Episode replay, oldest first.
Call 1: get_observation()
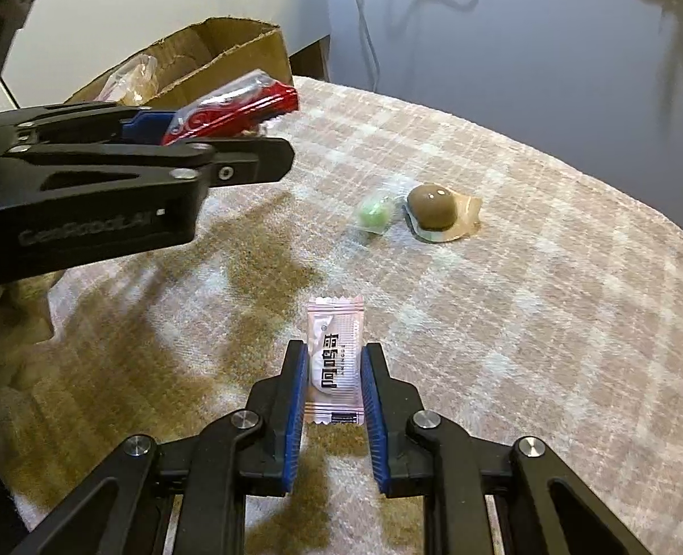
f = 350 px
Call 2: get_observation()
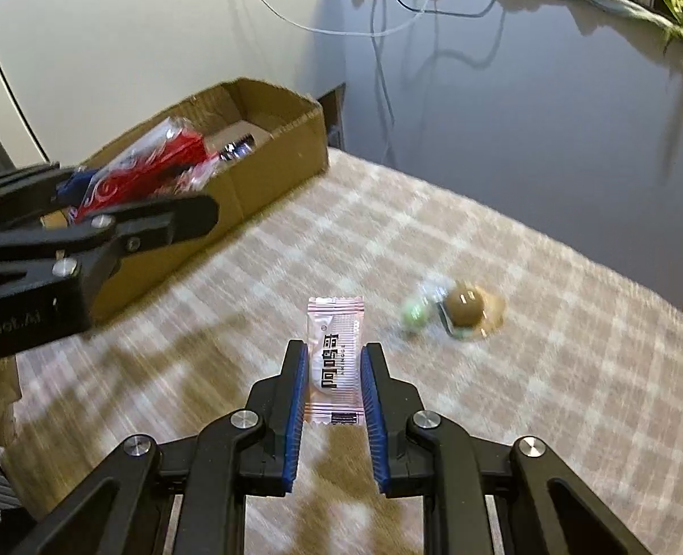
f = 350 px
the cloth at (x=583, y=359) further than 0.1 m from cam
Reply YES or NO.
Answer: YES
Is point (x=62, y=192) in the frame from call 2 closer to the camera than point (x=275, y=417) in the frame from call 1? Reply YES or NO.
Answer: NO
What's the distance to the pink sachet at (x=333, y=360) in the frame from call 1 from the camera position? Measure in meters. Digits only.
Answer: 0.12
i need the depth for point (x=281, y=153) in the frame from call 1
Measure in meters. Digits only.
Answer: 0.13
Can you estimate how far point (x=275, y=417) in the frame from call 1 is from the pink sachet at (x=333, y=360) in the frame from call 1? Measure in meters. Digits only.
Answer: 0.04
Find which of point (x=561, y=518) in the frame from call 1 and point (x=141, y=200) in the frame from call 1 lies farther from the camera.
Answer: point (x=141, y=200) in the frame from call 1
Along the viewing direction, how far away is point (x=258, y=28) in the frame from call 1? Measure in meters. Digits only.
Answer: 0.26
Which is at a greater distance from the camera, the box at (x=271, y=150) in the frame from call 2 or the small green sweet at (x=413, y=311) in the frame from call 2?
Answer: box
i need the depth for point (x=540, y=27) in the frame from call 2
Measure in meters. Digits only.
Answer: 0.40
